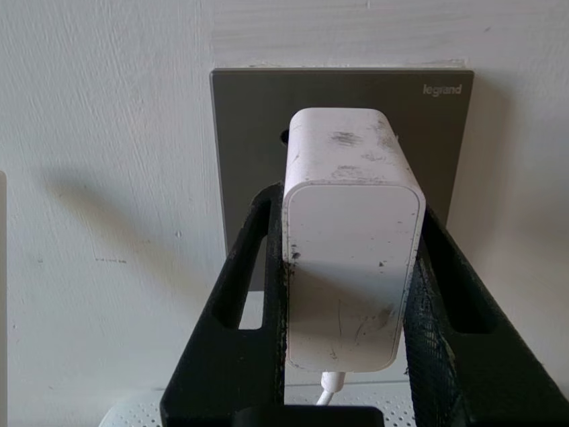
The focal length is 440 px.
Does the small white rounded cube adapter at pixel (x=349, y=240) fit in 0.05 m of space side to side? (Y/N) Y
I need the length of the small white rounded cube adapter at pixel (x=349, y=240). about 74 mm
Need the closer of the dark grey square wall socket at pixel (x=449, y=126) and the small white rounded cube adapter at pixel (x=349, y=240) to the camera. the small white rounded cube adapter
